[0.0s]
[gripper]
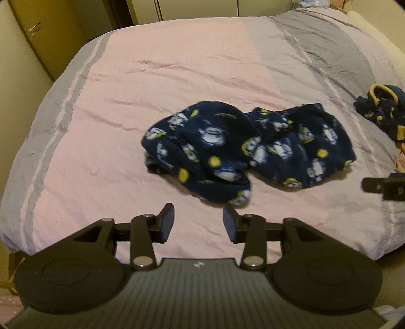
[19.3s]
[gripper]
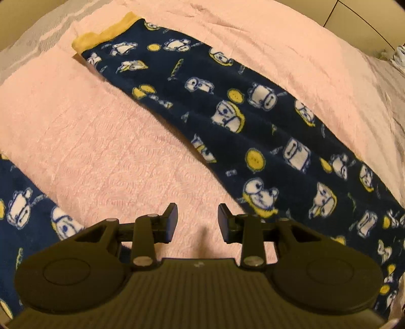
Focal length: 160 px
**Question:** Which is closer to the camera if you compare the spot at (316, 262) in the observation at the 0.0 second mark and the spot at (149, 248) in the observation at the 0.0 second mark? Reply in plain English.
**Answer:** The spot at (316, 262) in the observation at the 0.0 second mark, by the look of it.

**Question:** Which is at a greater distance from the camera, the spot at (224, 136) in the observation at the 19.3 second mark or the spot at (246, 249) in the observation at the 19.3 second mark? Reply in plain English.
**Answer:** The spot at (224, 136) in the observation at the 19.3 second mark, I'd say.

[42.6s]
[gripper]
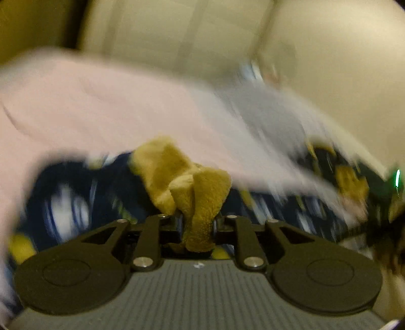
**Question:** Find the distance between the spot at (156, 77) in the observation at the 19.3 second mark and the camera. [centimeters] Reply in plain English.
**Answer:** It's about 20.7 centimeters away.

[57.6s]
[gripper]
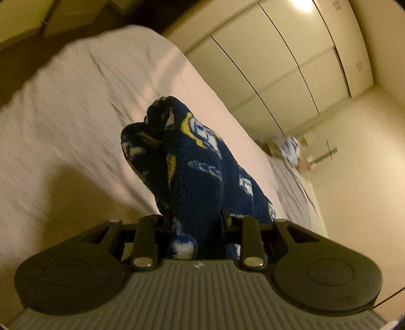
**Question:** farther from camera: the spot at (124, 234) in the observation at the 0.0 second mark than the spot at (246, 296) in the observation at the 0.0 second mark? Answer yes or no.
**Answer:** yes

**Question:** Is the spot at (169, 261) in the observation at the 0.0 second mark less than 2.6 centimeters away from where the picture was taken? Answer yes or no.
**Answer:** no

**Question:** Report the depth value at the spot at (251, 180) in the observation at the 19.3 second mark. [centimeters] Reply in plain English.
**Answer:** Its depth is about 17.6 centimeters.

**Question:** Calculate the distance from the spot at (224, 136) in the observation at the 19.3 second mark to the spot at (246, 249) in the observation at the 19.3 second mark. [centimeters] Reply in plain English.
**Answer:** The distance is about 13.7 centimeters.

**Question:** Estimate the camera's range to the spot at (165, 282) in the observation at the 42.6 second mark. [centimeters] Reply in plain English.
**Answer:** About 4.5 centimeters.

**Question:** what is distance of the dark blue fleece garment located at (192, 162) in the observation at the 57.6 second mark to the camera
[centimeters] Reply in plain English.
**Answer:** 10.2 centimeters or so.

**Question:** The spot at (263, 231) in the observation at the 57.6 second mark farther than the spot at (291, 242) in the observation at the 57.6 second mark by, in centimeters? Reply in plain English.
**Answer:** About 2.2 centimeters.

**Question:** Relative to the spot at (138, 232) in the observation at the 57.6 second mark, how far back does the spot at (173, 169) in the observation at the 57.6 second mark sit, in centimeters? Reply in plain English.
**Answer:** It's 2.3 centimeters farther away.

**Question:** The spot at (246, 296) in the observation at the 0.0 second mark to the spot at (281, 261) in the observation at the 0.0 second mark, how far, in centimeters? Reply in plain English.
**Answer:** Around 2.4 centimeters.

